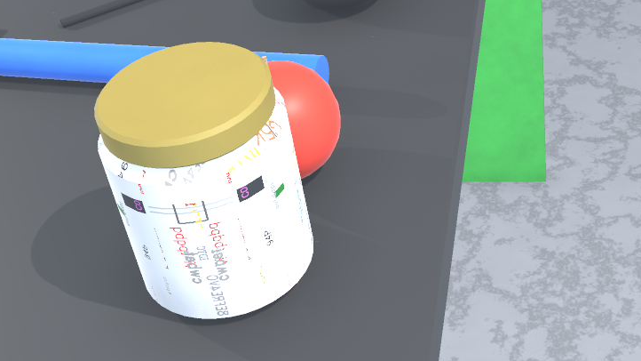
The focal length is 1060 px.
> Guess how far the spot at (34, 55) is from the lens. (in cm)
Around 68.2 centimeters
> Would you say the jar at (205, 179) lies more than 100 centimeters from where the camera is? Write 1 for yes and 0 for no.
0
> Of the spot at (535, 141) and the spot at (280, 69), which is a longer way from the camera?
The spot at (535, 141)
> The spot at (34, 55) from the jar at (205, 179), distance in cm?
Around 28.7 centimeters
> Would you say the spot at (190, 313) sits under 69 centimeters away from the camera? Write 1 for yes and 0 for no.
1
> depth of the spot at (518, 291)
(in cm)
Around 157.3 centimeters
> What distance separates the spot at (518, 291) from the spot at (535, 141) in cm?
Around 26.8 centimeters
